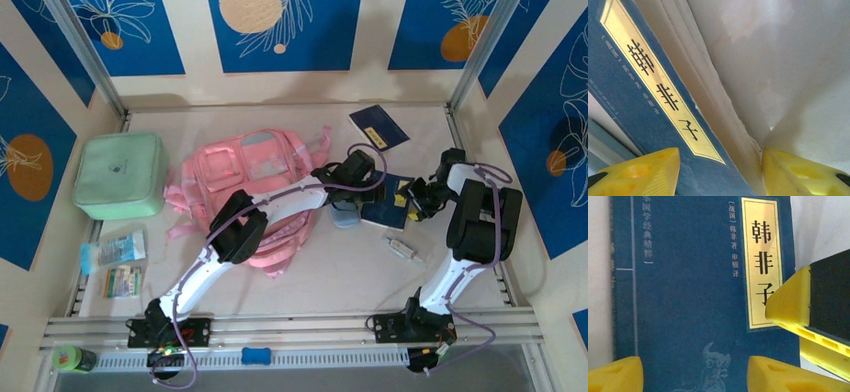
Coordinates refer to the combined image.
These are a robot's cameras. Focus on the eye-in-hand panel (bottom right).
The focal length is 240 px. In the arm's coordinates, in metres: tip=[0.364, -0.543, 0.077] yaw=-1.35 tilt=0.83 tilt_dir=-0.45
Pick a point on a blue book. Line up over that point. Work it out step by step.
Blue book: at (690, 287)
Going straight down, the gripper lands at: (656, 355)
Offset right in the picture: about 0.019 m
Offset up in the picture: about 0.037 m
Picture right, in the arm's axes = (cos(yaw), sin(yaw)) = (cos(-1.35), sin(-1.35)) = (0.219, -0.976)
Picture up, in the arm's axes = (-sin(yaw), cos(yaw)) = (0.976, 0.219)
Move = offset right * picture right + offset up * picture up = 0.019 * (0.219, -0.976) + 0.037 * (0.976, 0.219) = (0.040, -0.010) m
New position = tip + move = (0.364, -0.543) + (0.040, -0.010) = (0.404, -0.553) m
Distance to move = sqrt(0.040^2 + (-0.010)^2) = 0.041 m
Lined up already (within 0.02 m)? 0.041 >= 0.02, so no
